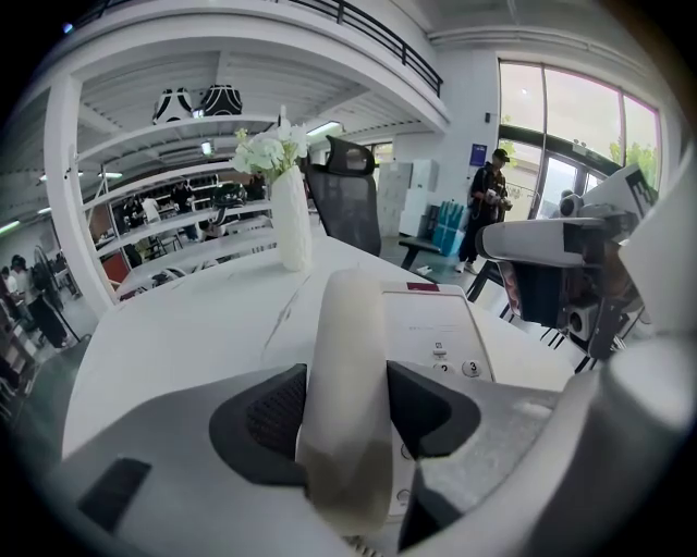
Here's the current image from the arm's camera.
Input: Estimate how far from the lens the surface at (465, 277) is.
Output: 78.3in
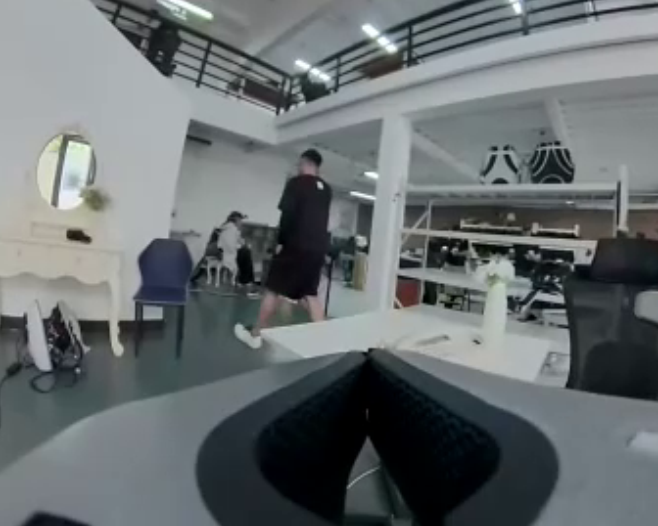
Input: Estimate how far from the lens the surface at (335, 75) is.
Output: 150.4in
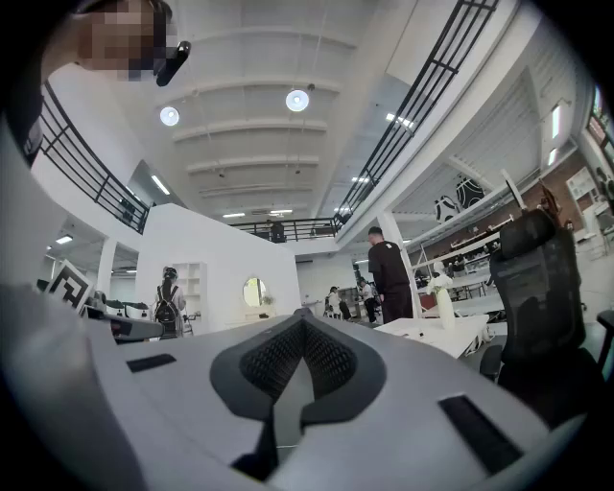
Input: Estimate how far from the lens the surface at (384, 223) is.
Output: 103.8in
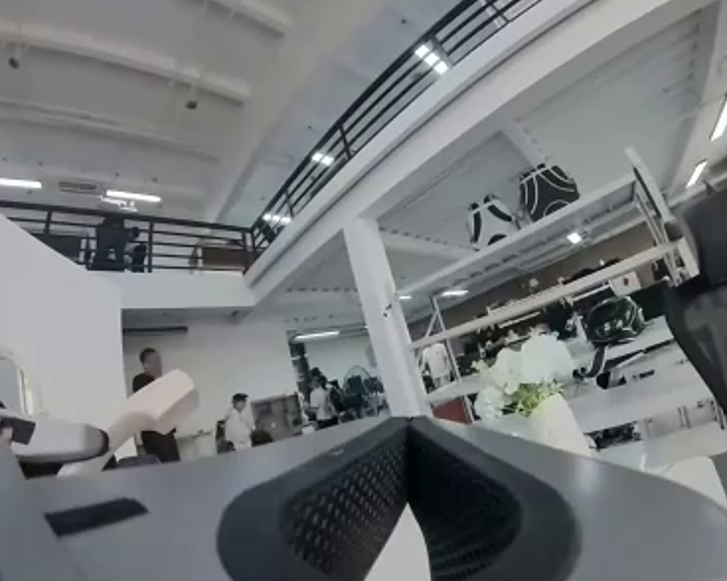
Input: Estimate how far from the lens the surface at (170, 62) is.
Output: 152.6in
